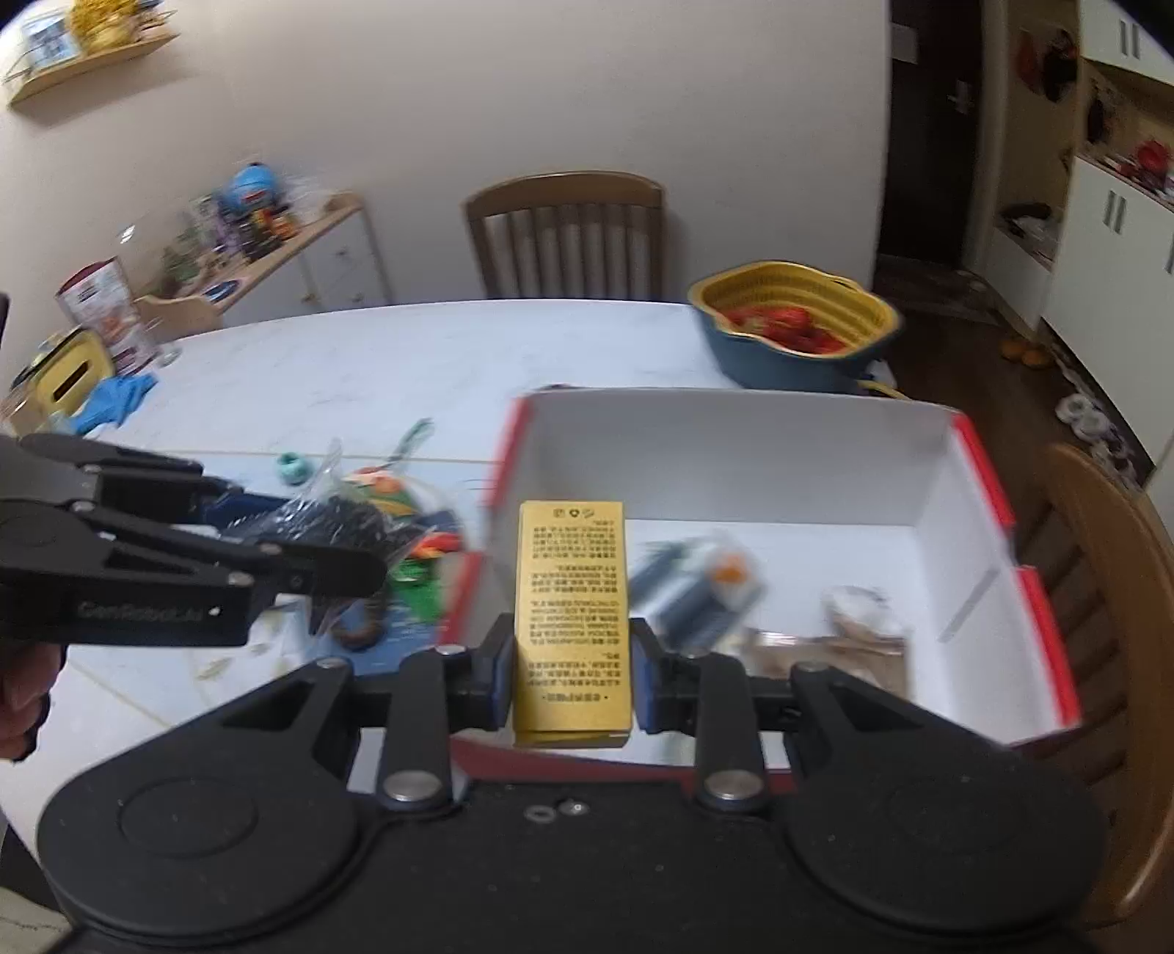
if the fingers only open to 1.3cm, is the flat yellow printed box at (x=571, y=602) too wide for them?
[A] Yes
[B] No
[A] Yes
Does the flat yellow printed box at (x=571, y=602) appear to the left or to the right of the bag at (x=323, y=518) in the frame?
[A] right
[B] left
[A] right
